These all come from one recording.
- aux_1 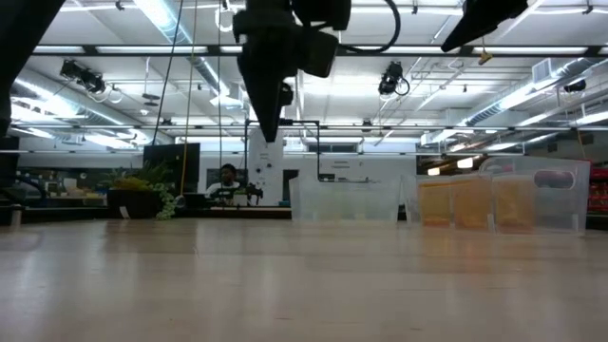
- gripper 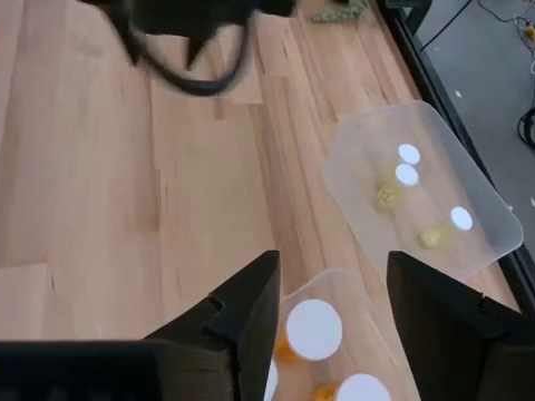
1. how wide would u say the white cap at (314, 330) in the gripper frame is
0.043 metres
